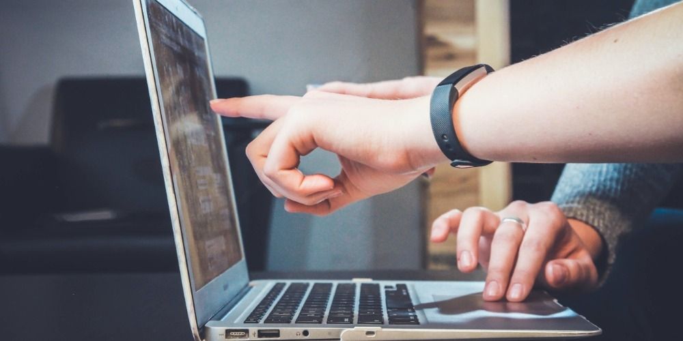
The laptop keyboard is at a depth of 0.497 metres.
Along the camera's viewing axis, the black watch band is 0.456 metres out.
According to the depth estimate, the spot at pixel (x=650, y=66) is 0.390 metres from the camera.
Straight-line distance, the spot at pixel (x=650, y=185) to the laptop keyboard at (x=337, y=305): 0.357 metres.
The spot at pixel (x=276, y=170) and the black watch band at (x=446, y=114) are 0.111 metres apart.
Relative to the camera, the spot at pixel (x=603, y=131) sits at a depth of 0.414 metres.
